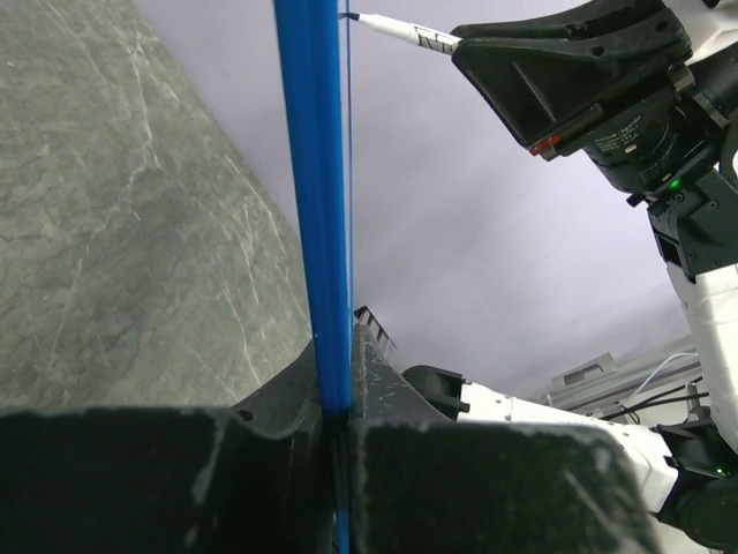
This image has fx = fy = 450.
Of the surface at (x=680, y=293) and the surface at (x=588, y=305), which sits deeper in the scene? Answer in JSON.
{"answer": "surface at (x=588, y=305)"}
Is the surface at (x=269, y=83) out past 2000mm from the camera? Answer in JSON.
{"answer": false}
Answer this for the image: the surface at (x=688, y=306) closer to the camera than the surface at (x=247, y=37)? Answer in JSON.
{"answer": true}
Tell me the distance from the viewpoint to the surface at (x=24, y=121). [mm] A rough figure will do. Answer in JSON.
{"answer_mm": 358}
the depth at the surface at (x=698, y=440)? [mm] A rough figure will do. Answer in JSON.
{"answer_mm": 411}
